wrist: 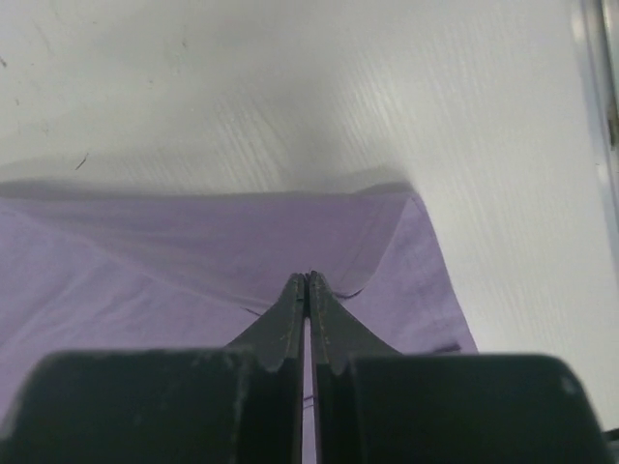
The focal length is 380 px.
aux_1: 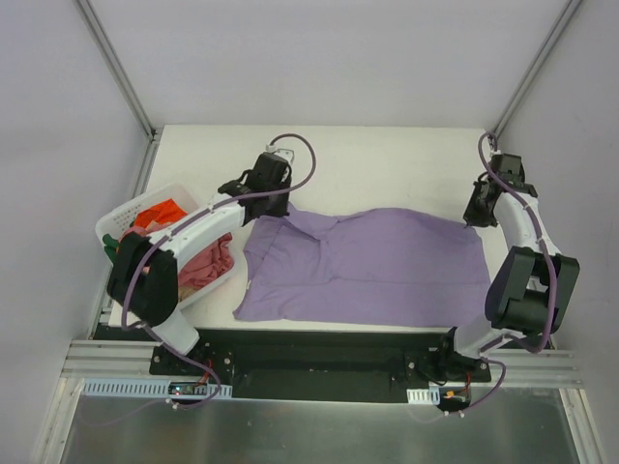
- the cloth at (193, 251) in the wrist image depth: 250 millimeters
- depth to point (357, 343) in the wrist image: 81 millimeters
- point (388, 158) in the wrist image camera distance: 229 millimeters
